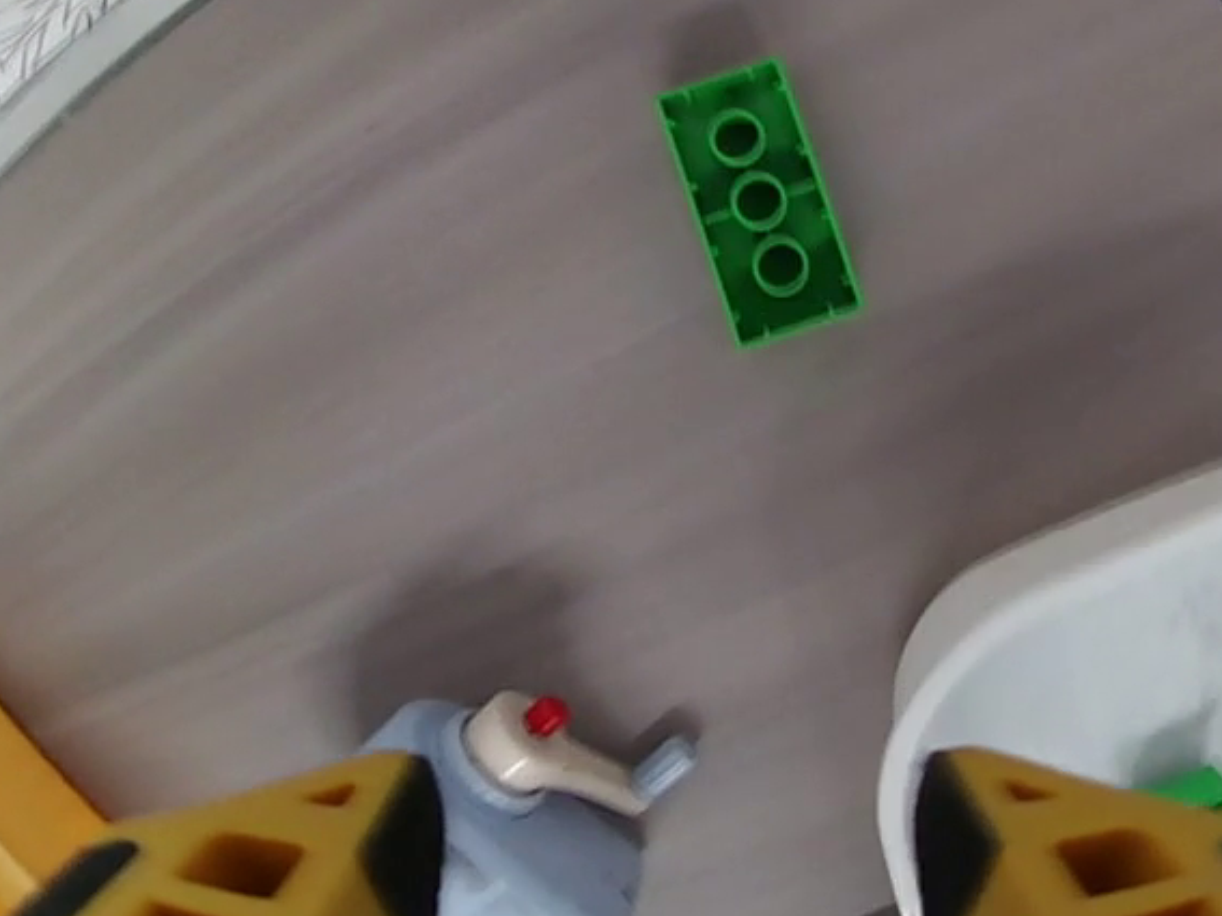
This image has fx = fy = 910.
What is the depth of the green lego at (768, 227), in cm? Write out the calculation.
Physical span ≈ 6.4 cm
Edge pixels: (717, 78), (803, 328)
Span in the image = sqrt((803 - 717)^2 + (328 - 78)^2) = 264 px
Distance = focal length * physical span / span in the image = 910 * 6.4 / 264 = 22.1 cm
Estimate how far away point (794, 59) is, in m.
0.22
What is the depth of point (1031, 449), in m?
0.22
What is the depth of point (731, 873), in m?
0.24
